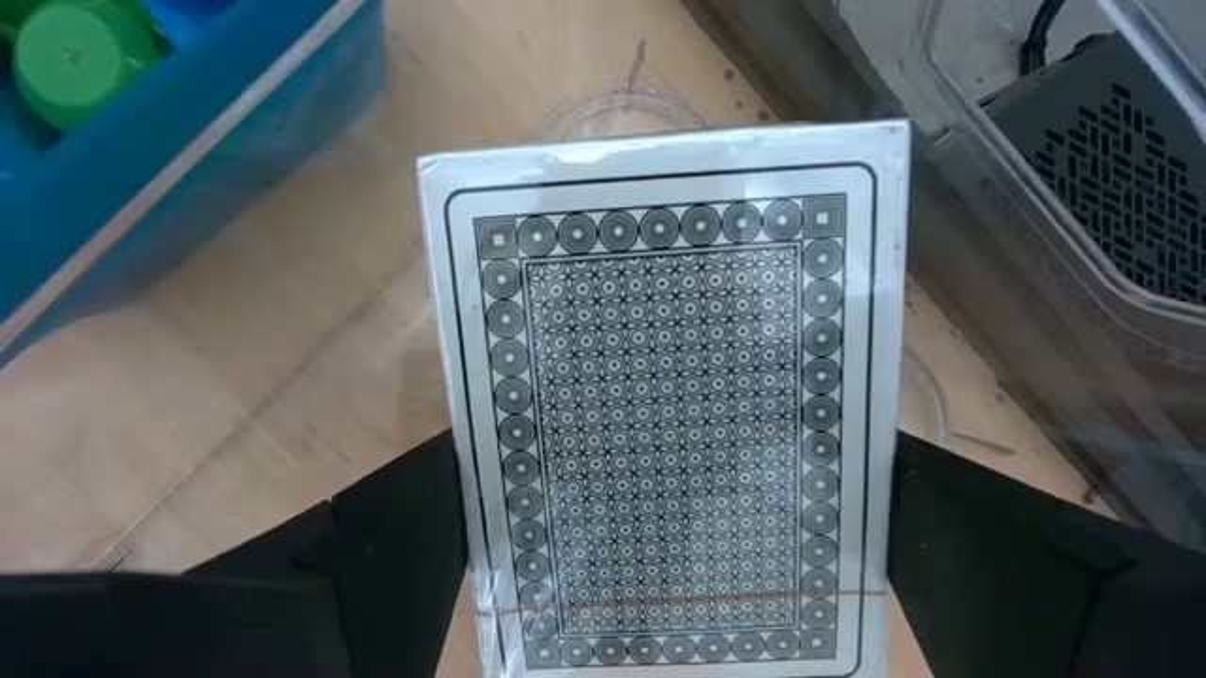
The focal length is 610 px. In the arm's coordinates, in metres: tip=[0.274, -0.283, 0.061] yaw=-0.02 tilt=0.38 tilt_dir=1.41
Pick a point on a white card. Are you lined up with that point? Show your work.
White card: at (668, 270)
Where the gripper would land: (665, 448)
Offset right in the image ≈ -0.004 m
Offset up in the image ≈ 0.029 m
Image right, in the arm's axes = (cos(yaw), sin(yaw)) = (cos(-0.02), sin(-0.02)) = (1.000, -0.020)
Image up, in the arm's axes = (-sin(yaw), cos(yaw)) = (0.020, 1.000)
Move = offset right × image right + offset up × image up = -0.004 × (1.000, -0.020) + 0.029 × (0.020, 1.000) = (-0.003, 0.029) m
Goal = tip + move = (0.274, -0.283) + (-0.003, 0.029) = (0.271, -0.254) m
Length of the move = √((-0.003)² + 0.029²) = 0.029 m
Lined up (within 0.02 m)? 0.029 ≥ 0.02, so no
